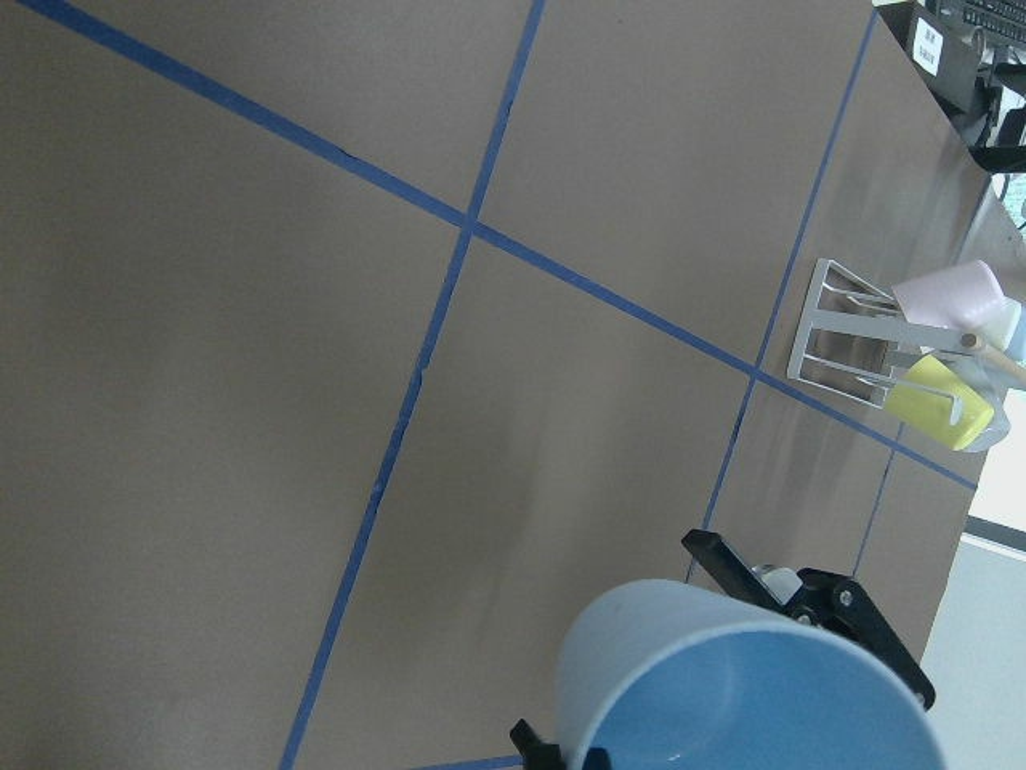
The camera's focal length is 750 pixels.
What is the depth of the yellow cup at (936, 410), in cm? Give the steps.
Physical size ≈ 6.5 cm
Opposite edges: (921, 431), (960, 379)
Size in the image = √((960 - 921)² + (431 - 379)²) = 65 px
Distance = focal length × physical size / size in the image = 750 × 6.5 / 65 = 75.0 cm
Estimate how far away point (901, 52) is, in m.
0.820
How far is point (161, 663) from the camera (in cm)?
42.0
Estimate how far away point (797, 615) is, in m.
0.263
